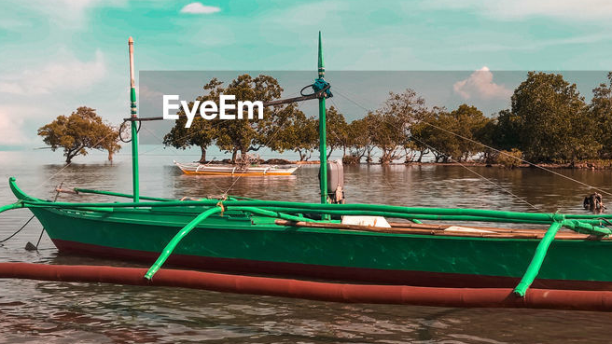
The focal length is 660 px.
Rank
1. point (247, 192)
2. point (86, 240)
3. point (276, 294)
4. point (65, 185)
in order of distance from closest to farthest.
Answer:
point (276, 294)
point (86, 240)
point (247, 192)
point (65, 185)

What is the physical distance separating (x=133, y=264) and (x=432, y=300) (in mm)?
10425

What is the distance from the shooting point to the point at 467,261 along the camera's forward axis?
37.7ft

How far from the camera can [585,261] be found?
10870 mm

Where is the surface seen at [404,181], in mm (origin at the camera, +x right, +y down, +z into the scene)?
(8493, 748, 57518)

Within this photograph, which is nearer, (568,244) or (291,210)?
(568,244)

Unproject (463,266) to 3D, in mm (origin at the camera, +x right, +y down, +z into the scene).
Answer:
(2694, 1596, 11548)

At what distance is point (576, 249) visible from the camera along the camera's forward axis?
1082cm

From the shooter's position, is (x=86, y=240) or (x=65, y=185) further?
(x=65, y=185)

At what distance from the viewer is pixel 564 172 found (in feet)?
241

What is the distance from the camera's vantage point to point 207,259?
1420 centimetres

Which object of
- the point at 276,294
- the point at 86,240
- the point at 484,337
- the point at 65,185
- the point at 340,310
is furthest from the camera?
the point at 65,185

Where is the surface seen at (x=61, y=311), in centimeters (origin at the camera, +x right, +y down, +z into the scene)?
(-434, 246, 1218)

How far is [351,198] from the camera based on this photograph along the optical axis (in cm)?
3885

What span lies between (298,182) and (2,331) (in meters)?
44.6

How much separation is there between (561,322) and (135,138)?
13693 mm

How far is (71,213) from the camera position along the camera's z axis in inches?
679

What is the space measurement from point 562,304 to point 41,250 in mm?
16458

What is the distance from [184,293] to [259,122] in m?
58.9

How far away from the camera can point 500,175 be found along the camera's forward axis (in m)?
64.3

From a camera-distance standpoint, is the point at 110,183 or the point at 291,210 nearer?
the point at 291,210

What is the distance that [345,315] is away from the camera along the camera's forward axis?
11884mm

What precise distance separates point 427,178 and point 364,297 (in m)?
55.7
